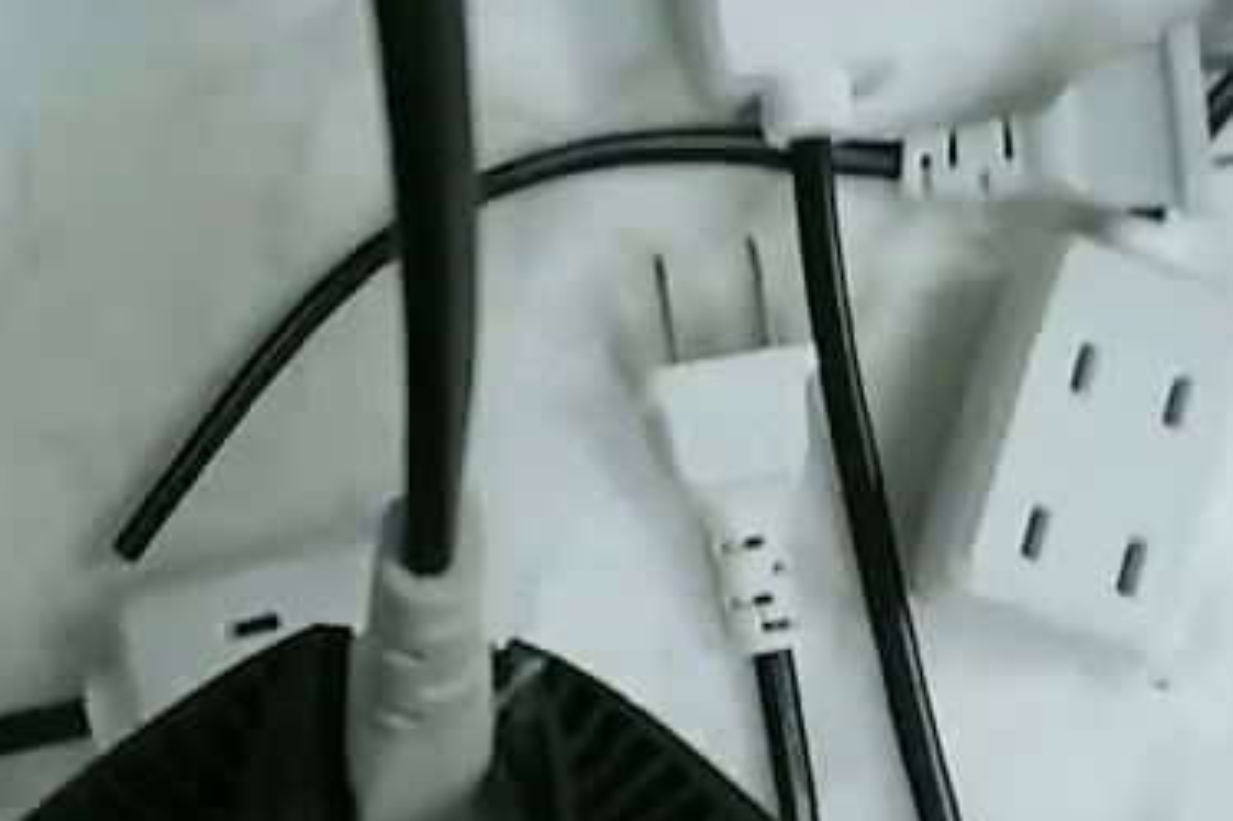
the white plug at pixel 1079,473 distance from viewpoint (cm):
18
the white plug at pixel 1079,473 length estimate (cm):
5
